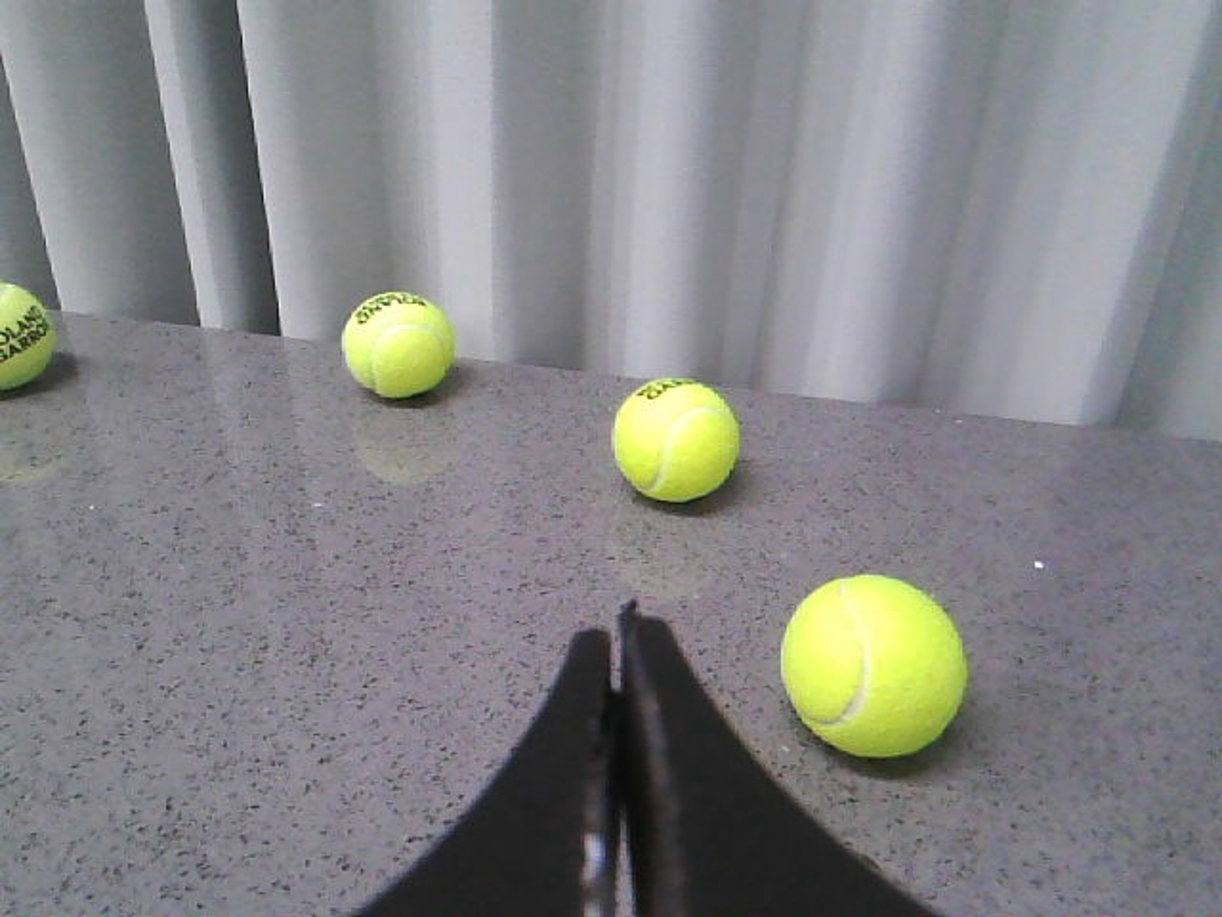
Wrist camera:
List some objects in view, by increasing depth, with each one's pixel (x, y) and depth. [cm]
1. yellow tennis ball: [873, 665]; 32.8 cm
2. yellow tennis ball: [676, 440]; 47.4 cm
3. yellow tennis ball: [398, 344]; 56.3 cm

